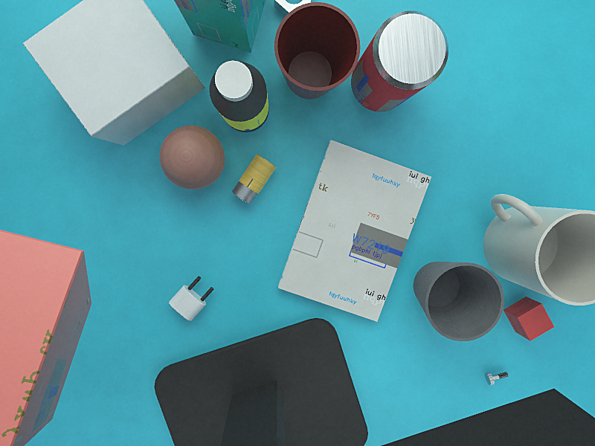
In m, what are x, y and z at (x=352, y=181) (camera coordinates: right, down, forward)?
(0.061, -0.047, 0.490)

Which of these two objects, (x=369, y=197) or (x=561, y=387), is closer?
(x=369, y=197)

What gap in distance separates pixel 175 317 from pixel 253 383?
117mm

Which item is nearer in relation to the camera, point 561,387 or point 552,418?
point 552,418

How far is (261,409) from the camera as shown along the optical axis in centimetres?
44.9

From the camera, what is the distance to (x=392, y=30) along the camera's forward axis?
371mm

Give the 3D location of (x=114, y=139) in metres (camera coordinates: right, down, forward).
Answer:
(-0.187, -0.086, 0.450)

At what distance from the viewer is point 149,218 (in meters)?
0.50

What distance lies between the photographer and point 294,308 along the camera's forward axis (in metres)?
0.51

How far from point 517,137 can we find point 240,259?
0.35m

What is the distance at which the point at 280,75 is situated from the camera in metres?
0.49

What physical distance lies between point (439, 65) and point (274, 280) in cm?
28.3

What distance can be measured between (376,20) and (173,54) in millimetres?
232

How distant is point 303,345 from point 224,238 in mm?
152

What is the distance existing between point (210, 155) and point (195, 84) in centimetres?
8.2

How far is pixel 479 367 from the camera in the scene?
1.729 feet

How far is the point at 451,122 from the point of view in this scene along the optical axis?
0.50 metres

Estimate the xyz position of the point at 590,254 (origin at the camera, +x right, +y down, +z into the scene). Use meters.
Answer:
(0.307, 0.033, 0.460)

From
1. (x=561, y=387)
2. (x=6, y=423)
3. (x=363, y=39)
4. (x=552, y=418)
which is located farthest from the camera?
(x=561, y=387)

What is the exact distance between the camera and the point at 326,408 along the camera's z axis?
513 mm

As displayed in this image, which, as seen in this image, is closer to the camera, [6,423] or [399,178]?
[6,423]

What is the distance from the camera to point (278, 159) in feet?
1.63

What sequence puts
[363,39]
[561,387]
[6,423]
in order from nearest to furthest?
[6,423], [363,39], [561,387]
